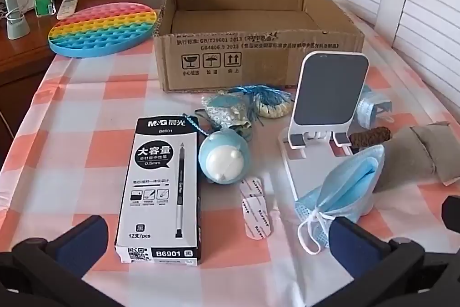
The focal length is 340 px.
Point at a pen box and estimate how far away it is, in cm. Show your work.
Location: (159, 188)
Edges: (123, 190), (198, 190)
Span in the image = 198 − 123 = 75 px
Physical span ≈ 6.5 cm
Distance = focal length × physical span ÷ span in the image = 340 × 6.5 ÷ 75 = 29.5 cm
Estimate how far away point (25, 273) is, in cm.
7.5
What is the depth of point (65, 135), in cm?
35.8
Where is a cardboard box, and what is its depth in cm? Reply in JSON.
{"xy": [255, 47], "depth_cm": 37.9}
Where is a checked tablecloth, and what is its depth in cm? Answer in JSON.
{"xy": [77, 125], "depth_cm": 37.2}
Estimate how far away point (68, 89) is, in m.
0.42
